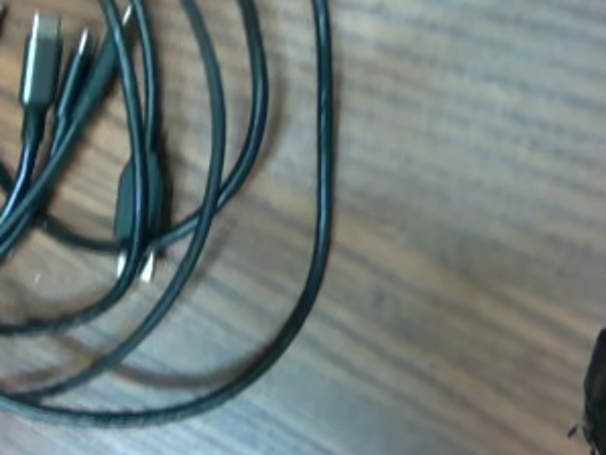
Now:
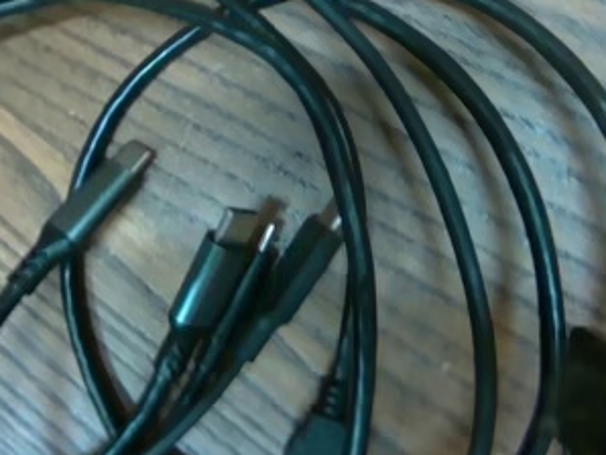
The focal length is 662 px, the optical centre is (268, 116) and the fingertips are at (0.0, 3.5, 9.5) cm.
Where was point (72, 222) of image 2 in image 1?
out of view
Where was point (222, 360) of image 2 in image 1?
[66, 129]
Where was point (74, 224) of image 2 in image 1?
out of view
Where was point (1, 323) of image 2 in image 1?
out of view
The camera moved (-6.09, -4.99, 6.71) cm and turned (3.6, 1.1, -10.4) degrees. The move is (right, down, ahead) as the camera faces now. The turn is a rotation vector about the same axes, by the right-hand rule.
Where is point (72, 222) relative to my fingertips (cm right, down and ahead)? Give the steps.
Same point in image 1: out of view, so can't triangulate
Depth ≈ 15.3 cm
Right of the camera = (x - centre x) × depth / focal length = (72 - 268) × 15.3 / 662 = -4.5 cm
Down from the camera = (y - centre y) × depth / focal length = (222 - 116) × 15.3 / 662 = 2.4 cm
From the fingertips = (right, down, depth) - fingertips = (-4.5, 2.4, 15.3) - (0.0, 3.5, 9.5) = (-4.5, -1.1, 5.8) cm
Between the fingers? no
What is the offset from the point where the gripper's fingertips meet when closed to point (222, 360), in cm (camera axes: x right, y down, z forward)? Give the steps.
Same point in image 1: (66, 129)
Lens distortion: small
Without the rotation = (66, 129) rotated by (-3.6, -1.1, 10.4) degrees = (49, 133)
Shift in y = 133 - 360 = -227 px
Pixels from centre = 133 - 116 = 17 px
Depth = (focal length × move down - pixels from centre × move ahead) / shift = (662 × (-4.99) - 17 × 6.71) / (-227) = (-3303.38 - 114.07) / (-227) = -3417.45 / (-227) = 15.1 cm
Right of the camera = (x - centre x) × depth / focal length = (222 - 268) × 15.1 / 662 = -1.0 cm
Down from the camera = (y - centre y) × depth / focal length = (360 - 116) × 15.1 / 662 = 5.6 cm
From the fingertips = (right, down, depth) - fingertips = (-1.0, 5.6, 15.1) - (0.0, 3.5, 9.5) = (-1.0, 2.1, 5.6) cm
Between the fingers? no
